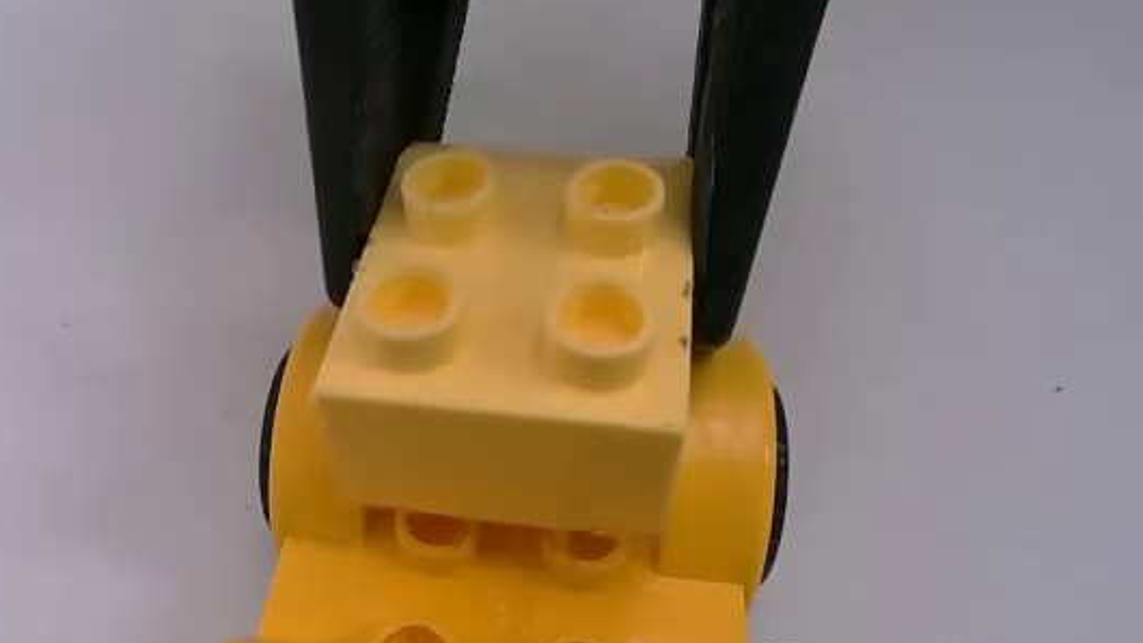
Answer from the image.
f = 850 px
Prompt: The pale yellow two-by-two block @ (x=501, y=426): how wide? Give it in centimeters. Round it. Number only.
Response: 3

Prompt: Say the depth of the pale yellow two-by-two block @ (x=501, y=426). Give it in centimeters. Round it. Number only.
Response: 7

